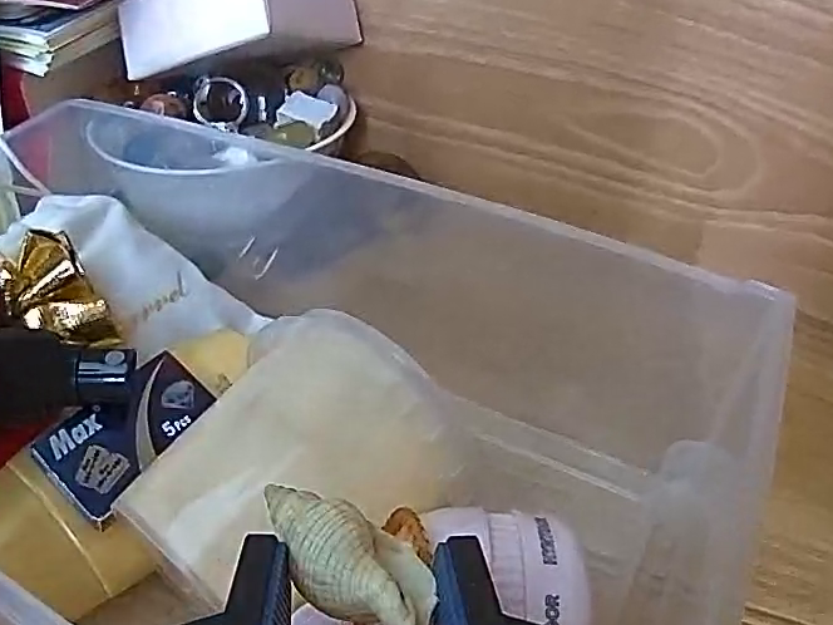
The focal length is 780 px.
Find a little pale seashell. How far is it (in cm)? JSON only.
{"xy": [340, 566], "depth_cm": 11.8}
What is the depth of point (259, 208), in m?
0.253
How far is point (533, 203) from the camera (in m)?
0.325
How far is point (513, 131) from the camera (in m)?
0.310
